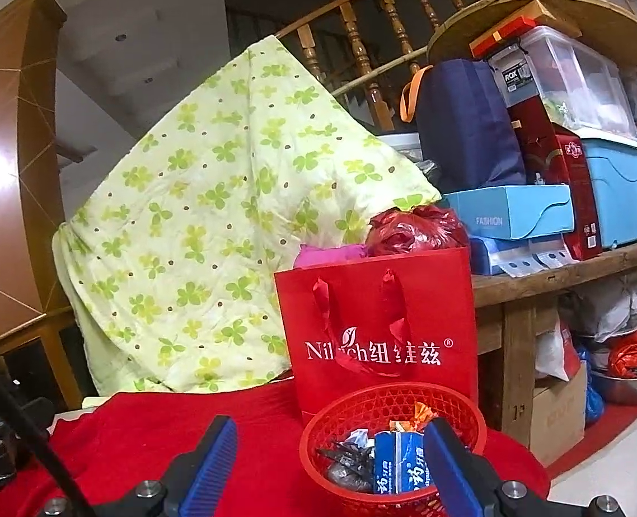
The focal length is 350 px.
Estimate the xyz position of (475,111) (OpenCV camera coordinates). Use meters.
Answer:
(0.365, -0.373, 0.716)

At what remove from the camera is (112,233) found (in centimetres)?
124.9

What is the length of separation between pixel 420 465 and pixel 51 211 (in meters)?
1.680

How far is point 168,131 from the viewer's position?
1.312 m

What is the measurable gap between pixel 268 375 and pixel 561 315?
955 mm

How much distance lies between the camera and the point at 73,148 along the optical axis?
3.189 meters

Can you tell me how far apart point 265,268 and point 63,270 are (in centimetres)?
88.1

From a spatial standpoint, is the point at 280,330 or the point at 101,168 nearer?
the point at 280,330

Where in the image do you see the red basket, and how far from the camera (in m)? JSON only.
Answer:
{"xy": [394, 505], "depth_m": 0.295}

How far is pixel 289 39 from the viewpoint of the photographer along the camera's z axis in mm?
1478

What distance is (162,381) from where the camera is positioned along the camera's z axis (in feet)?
3.564

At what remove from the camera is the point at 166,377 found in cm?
107.2

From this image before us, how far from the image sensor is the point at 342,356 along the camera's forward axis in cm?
57.6

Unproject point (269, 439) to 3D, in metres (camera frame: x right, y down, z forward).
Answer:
(-0.108, 0.380, 0.654)

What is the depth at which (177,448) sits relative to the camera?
0.690 metres

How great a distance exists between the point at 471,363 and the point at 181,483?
48.4cm

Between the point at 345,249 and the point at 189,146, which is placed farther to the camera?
the point at 189,146
